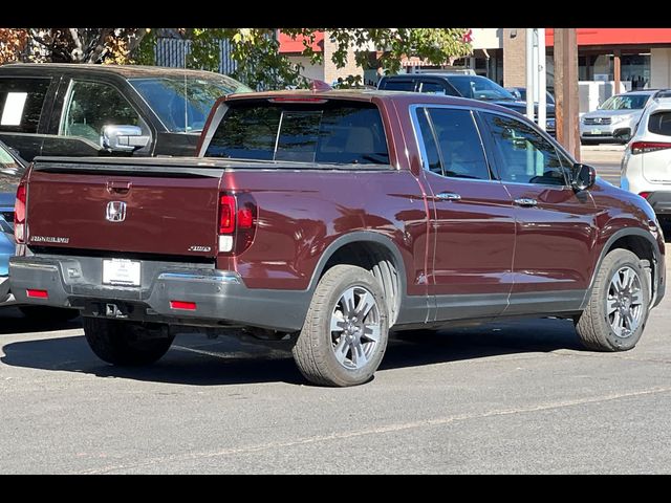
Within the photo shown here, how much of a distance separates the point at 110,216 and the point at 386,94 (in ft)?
6.74

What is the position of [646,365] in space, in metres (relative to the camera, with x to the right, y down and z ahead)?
(2.14, 0.78, 9.55)

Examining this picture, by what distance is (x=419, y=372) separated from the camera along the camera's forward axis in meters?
9.20

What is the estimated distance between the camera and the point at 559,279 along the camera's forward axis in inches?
384

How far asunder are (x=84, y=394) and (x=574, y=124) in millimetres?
12136

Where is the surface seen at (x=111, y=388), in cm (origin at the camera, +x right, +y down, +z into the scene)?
(-135, 83, 841)

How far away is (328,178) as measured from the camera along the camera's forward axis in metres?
8.20

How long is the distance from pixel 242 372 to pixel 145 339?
2.28ft

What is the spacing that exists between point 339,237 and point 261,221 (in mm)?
589

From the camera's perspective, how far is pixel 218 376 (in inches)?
352

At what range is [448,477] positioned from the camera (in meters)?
6.14

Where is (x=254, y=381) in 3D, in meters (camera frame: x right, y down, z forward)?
(-0.51, 0.82, 8.72)

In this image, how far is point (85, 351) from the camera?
32.6 ft

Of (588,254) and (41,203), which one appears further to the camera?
(588,254)

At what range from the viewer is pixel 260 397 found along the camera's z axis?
8102mm

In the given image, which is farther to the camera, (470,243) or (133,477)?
(470,243)

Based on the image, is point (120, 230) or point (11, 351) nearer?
point (120, 230)

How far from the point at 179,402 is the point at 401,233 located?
69.1 inches

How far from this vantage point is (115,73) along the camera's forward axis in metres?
12.9

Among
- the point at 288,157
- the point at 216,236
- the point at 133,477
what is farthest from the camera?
the point at 288,157

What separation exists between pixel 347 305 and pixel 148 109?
4.82m

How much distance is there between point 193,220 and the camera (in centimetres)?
780

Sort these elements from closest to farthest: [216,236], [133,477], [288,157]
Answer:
[133,477] < [216,236] < [288,157]
